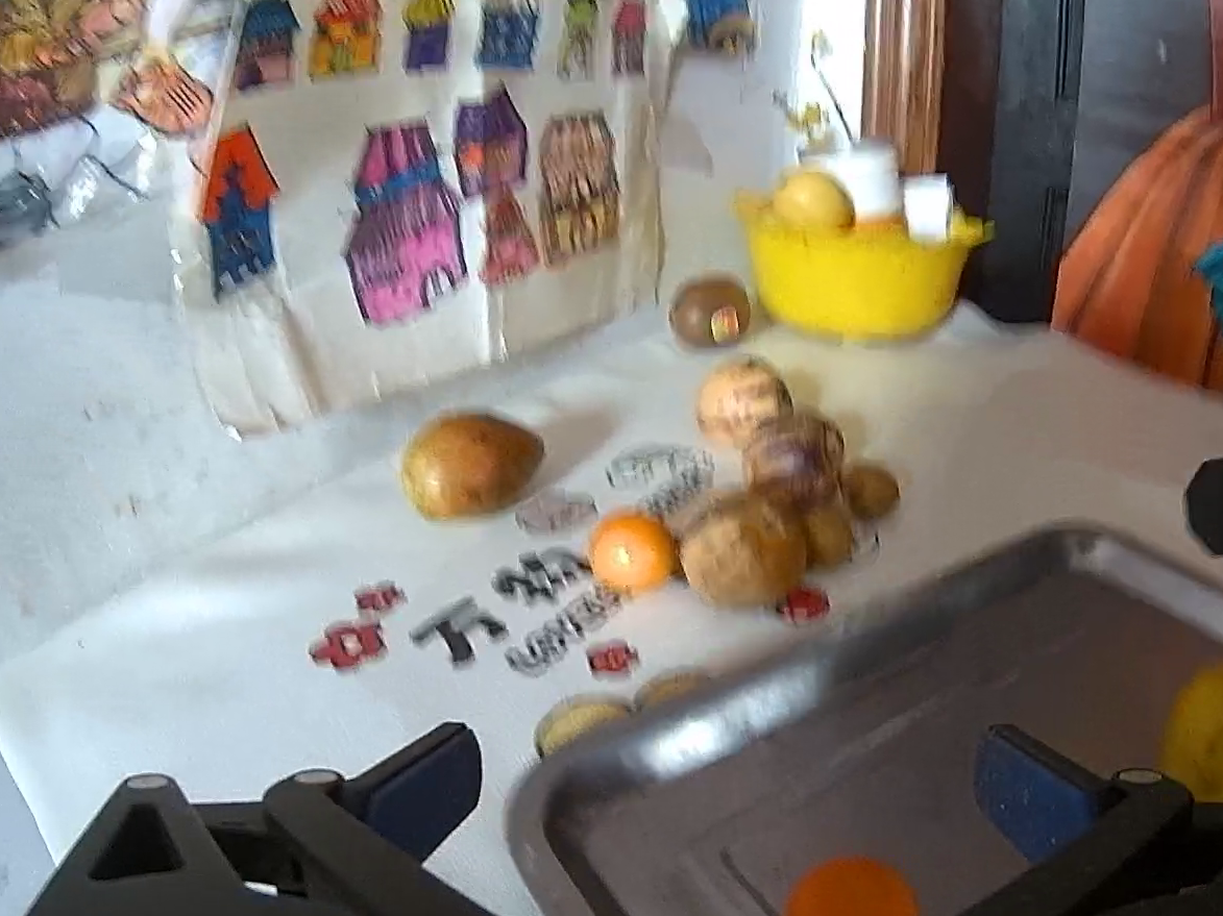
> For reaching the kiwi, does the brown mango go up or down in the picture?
up
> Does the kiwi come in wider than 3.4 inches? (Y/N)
N.
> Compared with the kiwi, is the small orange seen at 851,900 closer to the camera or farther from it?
closer
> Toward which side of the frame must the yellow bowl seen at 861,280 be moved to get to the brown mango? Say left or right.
left
